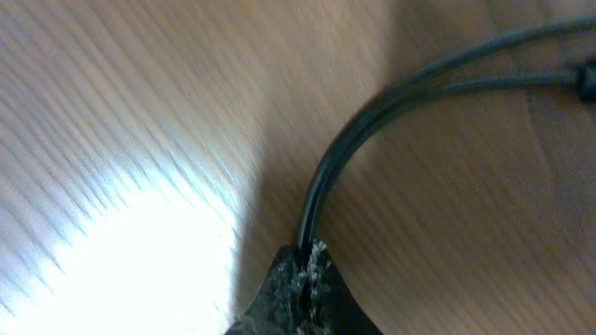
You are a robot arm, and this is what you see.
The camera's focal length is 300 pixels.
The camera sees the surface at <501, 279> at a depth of 101 millimetres.
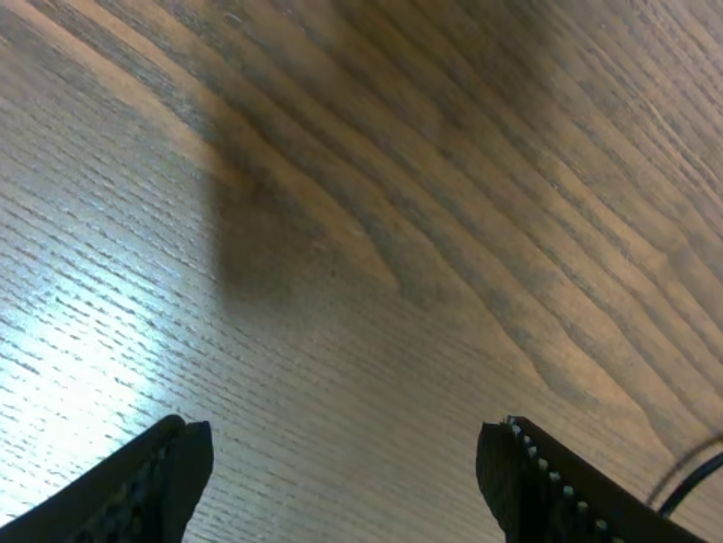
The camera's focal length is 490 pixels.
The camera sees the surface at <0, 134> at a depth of 131 millimetres.
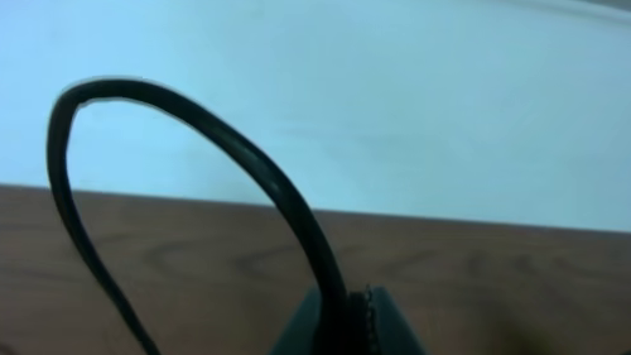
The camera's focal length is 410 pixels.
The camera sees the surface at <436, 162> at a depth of 580 millimetres.
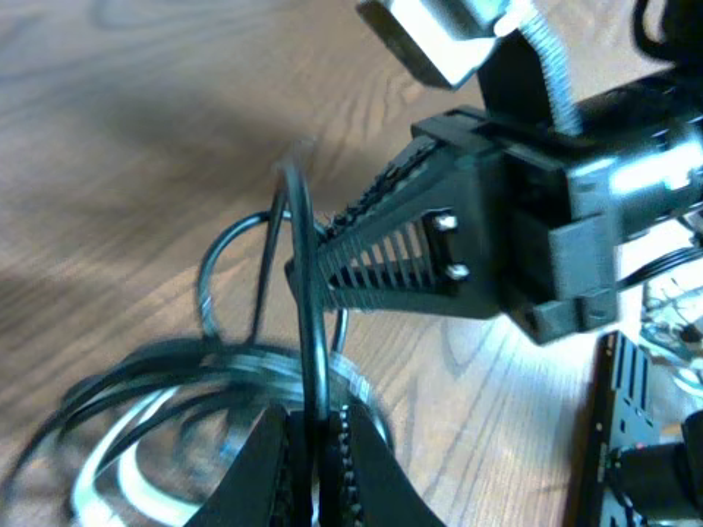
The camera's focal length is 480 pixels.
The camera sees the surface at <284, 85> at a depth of 535 millimetres.
